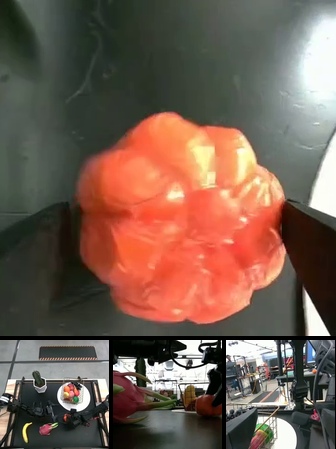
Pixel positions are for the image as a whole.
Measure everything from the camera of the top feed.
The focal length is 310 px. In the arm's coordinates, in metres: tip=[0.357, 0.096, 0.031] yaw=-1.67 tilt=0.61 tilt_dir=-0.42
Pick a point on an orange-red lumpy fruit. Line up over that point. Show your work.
Orange-red lumpy fruit: pixel (178, 219)
Spot straight below the gripper: (182, 217)
Error right in the picture: about -0.004 m
Error up in the picture: about -0.001 m
Picture right, in the arm's axes = (cos(yaw), sin(yaw)) = (cos(-1.67), sin(-1.67)) = (-0.099, -0.995)
Picture up, in the arm's axes = (-sin(yaw), cos(yaw)) = (0.995, -0.099)
Move = error right * picture right + error up * picture up = -0.004 * (-0.099, -0.995) + (-0.001) * (0.995, -0.099) = (-0.001, 0.004) m
Goal = tip + move = (0.357, 0.096) + (-0.001, 0.004) = (0.356, 0.100) m
Length of the move = sqrt((-0.001)^2 + 0.004^2) = 0.004 m
Lined up to begin with (within 0.02 m)? 0.004 < 0.02, so yes
